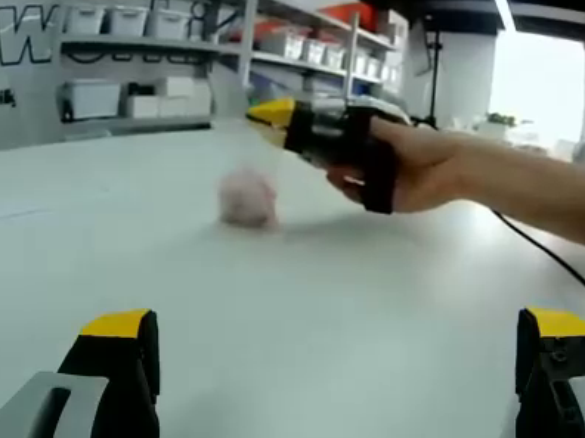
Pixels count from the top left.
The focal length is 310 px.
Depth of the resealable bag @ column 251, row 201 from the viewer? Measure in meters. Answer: 0.340 meters.
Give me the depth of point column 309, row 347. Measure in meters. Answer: 0.185 meters.
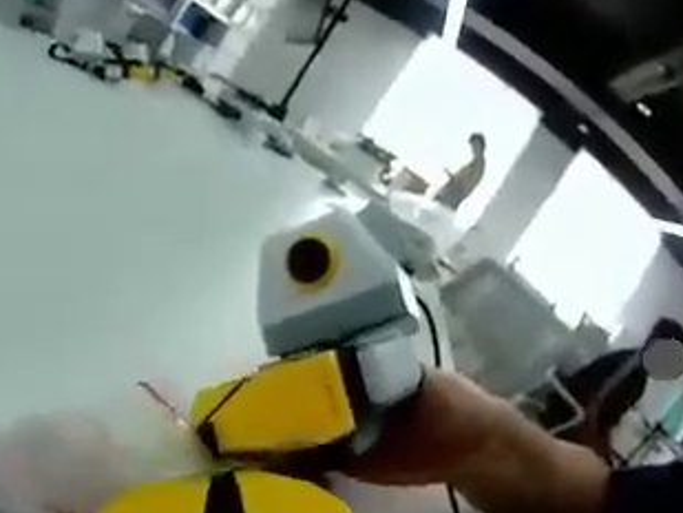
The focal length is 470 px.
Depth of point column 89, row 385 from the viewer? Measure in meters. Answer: 0.202 meters.
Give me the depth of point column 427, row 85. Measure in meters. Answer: 5.264 meters.
